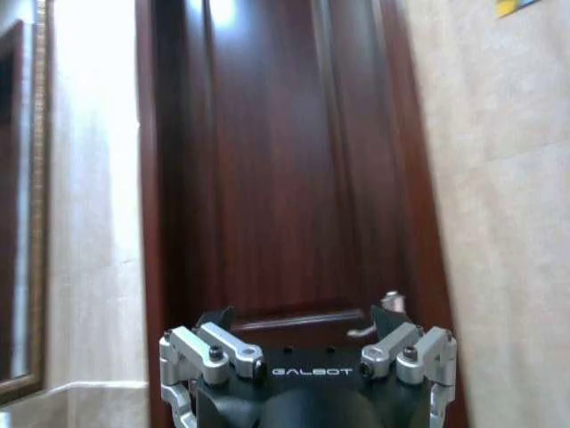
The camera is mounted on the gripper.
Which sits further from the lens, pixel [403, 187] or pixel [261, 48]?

pixel [261, 48]

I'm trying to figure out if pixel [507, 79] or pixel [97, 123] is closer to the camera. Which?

pixel [507, 79]

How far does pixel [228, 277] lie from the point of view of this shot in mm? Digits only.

838

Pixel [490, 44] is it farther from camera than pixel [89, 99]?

no

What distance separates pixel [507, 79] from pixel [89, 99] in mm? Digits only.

1237

